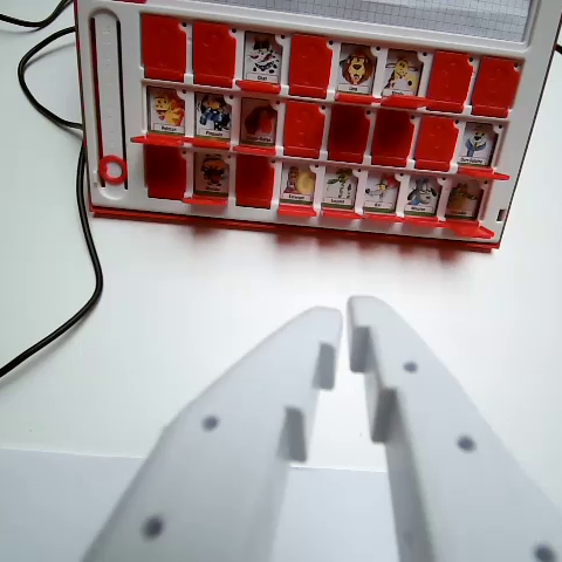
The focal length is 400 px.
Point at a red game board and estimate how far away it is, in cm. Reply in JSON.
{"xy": [310, 117], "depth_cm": 27.8}
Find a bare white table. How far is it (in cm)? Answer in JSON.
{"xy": [533, 340], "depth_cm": 29.3}
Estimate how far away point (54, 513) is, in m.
0.217
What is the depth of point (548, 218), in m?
0.346
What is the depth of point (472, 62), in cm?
26.8
